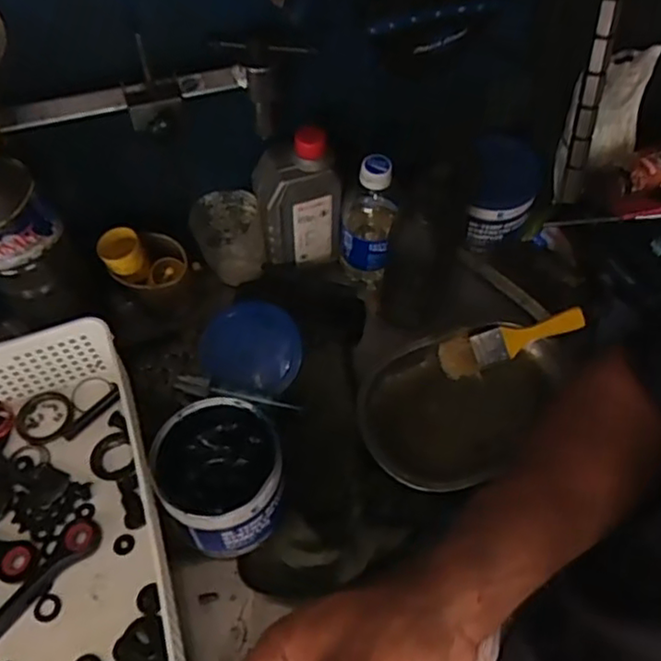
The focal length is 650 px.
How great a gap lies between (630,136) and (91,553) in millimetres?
689

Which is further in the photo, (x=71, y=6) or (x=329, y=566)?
(x=329, y=566)

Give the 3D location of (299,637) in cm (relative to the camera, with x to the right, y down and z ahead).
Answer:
(-1.4, 14.4, 31.9)

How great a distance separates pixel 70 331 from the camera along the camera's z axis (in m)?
0.60

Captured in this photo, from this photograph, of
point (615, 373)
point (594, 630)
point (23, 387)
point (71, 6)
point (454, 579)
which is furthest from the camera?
point (23, 387)

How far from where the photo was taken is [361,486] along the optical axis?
57.8 centimetres

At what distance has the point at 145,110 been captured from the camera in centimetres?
50.8

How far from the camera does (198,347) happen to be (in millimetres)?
674

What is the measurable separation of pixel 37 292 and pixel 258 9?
30.4cm

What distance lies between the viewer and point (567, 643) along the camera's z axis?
0.40 metres

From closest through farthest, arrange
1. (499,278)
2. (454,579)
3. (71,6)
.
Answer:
1. (454,579)
2. (71,6)
3. (499,278)

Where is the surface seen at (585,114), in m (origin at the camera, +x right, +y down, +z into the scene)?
(0.253, -0.214, 0.626)

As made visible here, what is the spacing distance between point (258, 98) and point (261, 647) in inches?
16.93

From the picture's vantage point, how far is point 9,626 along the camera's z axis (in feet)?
1.73

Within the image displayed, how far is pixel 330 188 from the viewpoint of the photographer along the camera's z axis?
0.63 m

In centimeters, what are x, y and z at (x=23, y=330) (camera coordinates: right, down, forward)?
(-27.8, -0.1, 60.6)

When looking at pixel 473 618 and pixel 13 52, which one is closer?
pixel 473 618

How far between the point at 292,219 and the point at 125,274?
171 mm

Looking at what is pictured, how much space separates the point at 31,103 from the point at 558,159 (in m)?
0.51

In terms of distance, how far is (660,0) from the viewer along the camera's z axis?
0.60 meters

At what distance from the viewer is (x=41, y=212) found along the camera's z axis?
515 mm

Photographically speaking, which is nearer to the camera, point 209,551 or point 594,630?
point 594,630

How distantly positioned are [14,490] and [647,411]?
51.1 cm
